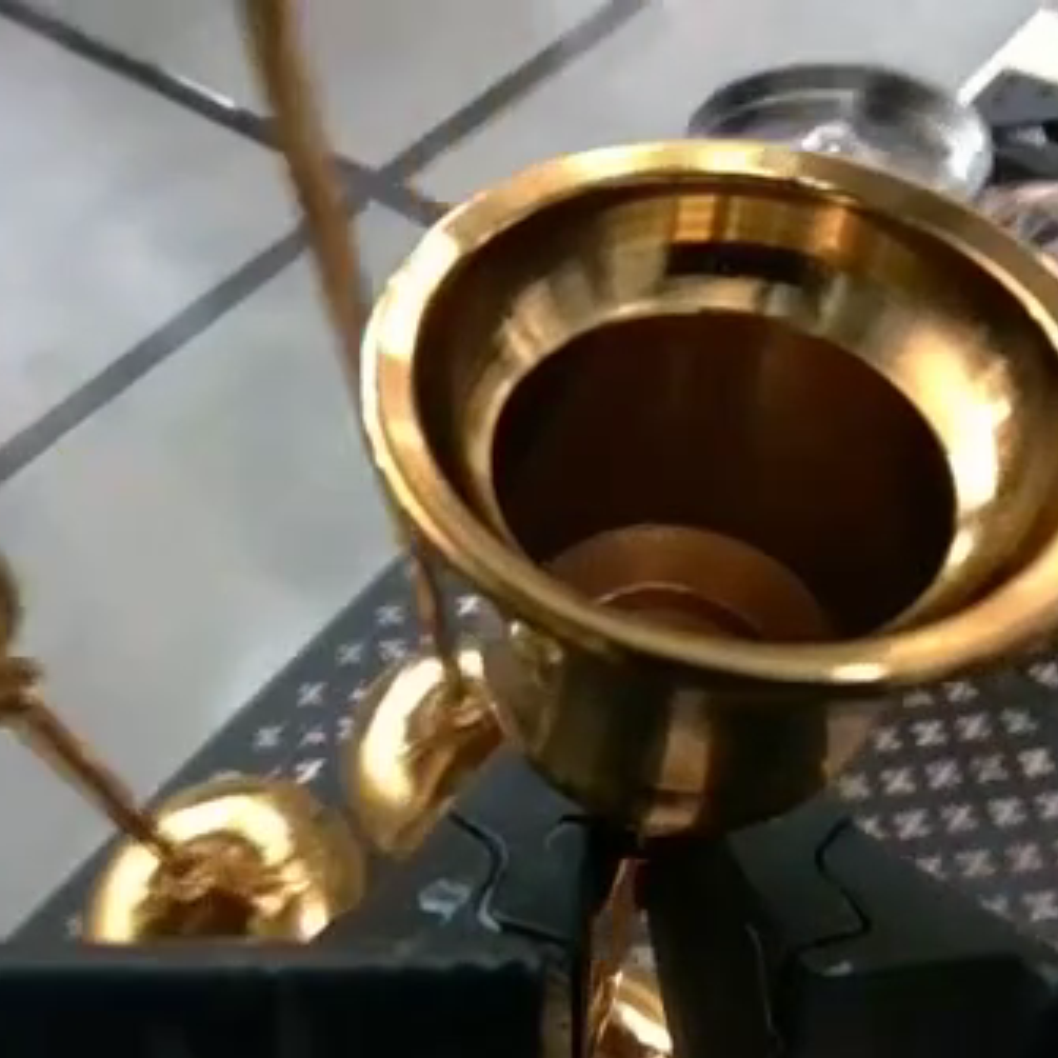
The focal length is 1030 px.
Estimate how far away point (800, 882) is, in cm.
6.6
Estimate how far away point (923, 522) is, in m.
0.083
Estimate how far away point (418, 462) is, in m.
0.063
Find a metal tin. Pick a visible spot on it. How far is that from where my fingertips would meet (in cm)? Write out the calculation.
Where the fingertips would meet: at (614, 755), depth ≈ 11.0 cm
Metal tin: at (873, 115), depth ≈ 26.2 cm
Forward = object depth − fingertip depth = 26.2 − 11.0 = 15.2 cm
Right of the fingertips ≈ 8.1 cm
Down from the fingertips ≈ -13.8 cm
Distance = √(forward² + right² + down²) = √(15.2² + 8.1² + (-13.8)²) = 22.1 cm
